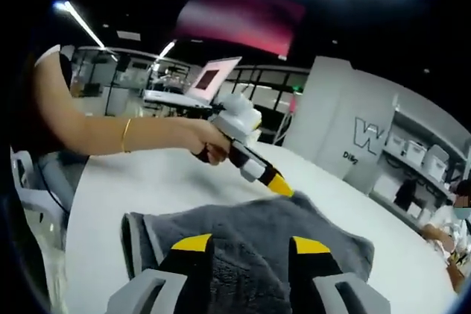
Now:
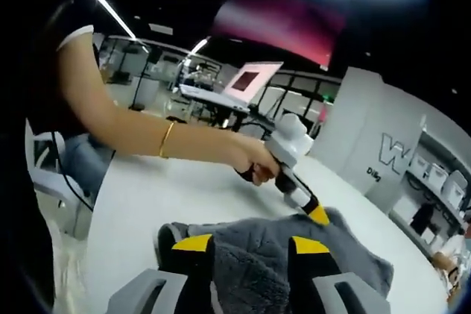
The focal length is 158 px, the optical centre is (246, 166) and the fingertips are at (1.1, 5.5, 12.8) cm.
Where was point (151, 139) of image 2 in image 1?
[113, 135]
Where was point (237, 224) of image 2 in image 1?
[193, 212]
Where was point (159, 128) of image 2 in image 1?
[119, 125]
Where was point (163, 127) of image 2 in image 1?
[122, 123]
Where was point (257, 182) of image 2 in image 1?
[213, 161]
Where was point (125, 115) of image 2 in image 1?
[91, 120]
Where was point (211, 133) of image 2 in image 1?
[163, 121]
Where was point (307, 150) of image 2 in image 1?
[256, 124]
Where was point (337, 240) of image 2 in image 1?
[305, 222]
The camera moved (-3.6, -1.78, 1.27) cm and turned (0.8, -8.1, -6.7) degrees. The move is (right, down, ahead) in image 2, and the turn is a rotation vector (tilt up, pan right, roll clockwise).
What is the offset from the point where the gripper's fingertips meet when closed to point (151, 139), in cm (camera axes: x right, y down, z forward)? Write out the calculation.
Match in image 1: (113, 135)
Lens distortion: significant, but it mostly cancels in the depth
Corrected for the turn = (113, 135) rotated by (-0.8, 8.1, 6.7) degrees = (151, 128)
Shift in y = 128 - 139 = -11 px
Pixels from centre = 128 - 166 = -38 px
Depth = (focal length · move down - pixels from centre · move ahead) / shift = (158 · (-1.78) - (-38) · 1.27) / (-11) = (-281.24 - (-48.26)) / (-11) = -232.98 / (-11) = 21.2 cm
Right of the camera ≈ -14.8 cm
Down from the camera ≈ -4.3 cm
From the fingertips = (right, down, depth) - fingertips = (-14.8, -4.3, 21.2) - (1.1, 5.5, 12.8) = (-15.9, -9.8, 8.4) cm
Between the fingers? no
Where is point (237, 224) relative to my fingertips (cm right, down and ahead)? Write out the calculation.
Match in image 1: (193, 212)
Lens distortion: too large to triangulate
Estimated depth ≈ 18.3 cm
Right of the camera ≈ -1.1 cm
Down from the camera ≈ 7.0 cm
From the fingertips = (right, down, depth) - fingertips = (-1.1, 7.0, 18.3) - (1.1, 5.5, 12.8) = (-2.2, 1.5, 5.5) cm
Between the fingers? no
